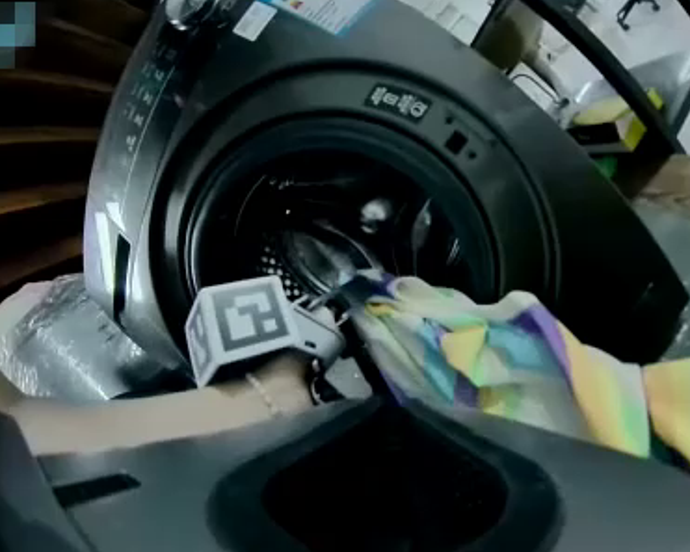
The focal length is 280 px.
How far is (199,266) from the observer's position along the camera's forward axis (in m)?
0.34

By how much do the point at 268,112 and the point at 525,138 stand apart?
25.1cm

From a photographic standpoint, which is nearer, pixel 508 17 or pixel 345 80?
pixel 345 80

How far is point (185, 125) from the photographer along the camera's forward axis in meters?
0.26

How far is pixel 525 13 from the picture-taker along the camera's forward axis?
0.48 metres

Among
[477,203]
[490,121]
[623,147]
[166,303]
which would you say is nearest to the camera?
[490,121]

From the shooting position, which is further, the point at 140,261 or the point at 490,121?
the point at 140,261

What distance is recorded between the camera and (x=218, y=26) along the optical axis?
0.725ft

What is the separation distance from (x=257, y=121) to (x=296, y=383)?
249 mm

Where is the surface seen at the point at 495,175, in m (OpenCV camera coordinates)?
(0.142, -0.097, 0.232)

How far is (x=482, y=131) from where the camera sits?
218mm

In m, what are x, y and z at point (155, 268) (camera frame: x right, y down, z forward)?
(-0.246, -0.007, 0.341)

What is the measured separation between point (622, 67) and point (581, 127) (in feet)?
0.78

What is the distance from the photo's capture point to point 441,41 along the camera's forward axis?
19.4 centimetres

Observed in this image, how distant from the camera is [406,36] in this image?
19.7 cm

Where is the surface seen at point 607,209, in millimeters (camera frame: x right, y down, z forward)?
(278, -71, 215)

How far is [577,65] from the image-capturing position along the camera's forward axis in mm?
1652

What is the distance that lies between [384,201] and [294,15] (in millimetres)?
540

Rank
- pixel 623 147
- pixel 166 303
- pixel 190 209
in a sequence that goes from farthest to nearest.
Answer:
pixel 623 147, pixel 166 303, pixel 190 209

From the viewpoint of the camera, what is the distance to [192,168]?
0.949 ft

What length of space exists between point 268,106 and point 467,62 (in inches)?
7.63

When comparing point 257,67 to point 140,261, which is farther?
point 140,261

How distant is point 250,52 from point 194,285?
10.72 inches
